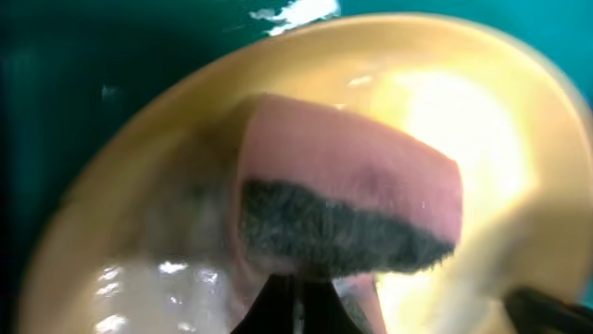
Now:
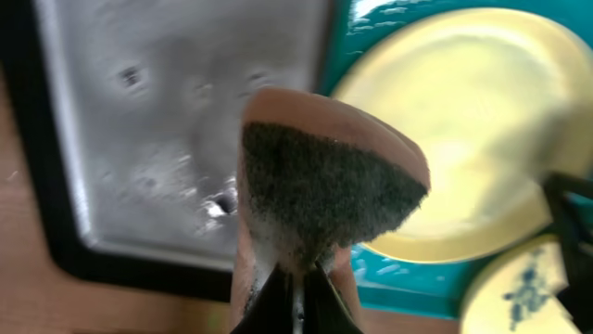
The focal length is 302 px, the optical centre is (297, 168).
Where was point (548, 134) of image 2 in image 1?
[515, 239]
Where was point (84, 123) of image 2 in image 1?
out of view
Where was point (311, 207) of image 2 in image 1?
moved
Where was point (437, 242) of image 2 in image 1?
out of view
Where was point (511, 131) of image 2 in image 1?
[467, 243]
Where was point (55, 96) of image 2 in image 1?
out of view
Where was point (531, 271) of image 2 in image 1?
out of view
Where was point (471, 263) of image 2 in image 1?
out of view
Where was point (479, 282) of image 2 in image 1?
out of view
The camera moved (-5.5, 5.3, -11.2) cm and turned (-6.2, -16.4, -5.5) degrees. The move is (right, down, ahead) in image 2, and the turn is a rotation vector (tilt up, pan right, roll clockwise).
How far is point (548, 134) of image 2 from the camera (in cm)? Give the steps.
In image 1: (515, 239)
Lens distortion: small
With the camera's turn undone = (515, 239) rotated by (6.2, 16.4, 5.5) degrees = (666, 253)
Disparity in y = 253 - 134 = 119 px
Pixels from centre = 253 - 168 = 85 px
Depth = (focal length * move down - pixels from centre * move ahead) / disparity = (302 * 5.3 - 85 * (-11.2)) / 119 = (1600.6 - (-952)) / 119 = 2552.6 / 119 = 21.5 cm
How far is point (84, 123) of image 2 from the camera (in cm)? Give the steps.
In image 1: out of view, so can't triangulate
Depth by eye: about 21.9 cm
